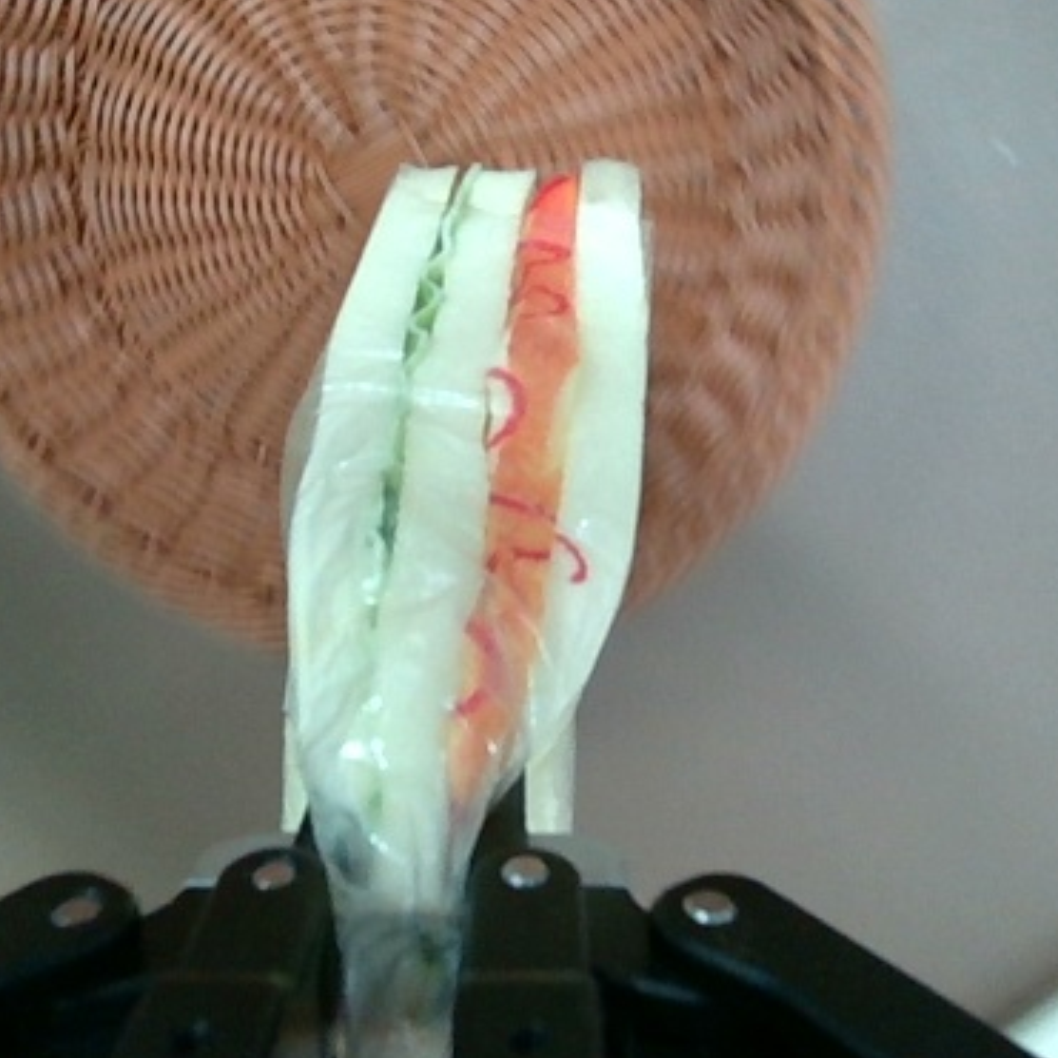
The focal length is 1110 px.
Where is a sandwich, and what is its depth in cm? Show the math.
Pixel: (466, 500)
Opposite edges: (288, 615), (607, 638)
Size in the image = √((607 - 288)² + (638 - 615)²) = 320 px
True size ≈ 4.4 cm
Distance = focal length × true size / size in the image = 1110 × 4.4 / 320 = 15.3 cm
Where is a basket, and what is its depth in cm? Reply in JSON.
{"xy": [138, 161], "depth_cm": 36.5}
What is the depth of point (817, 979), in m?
0.10
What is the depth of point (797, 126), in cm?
31.2
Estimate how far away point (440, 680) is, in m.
0.14
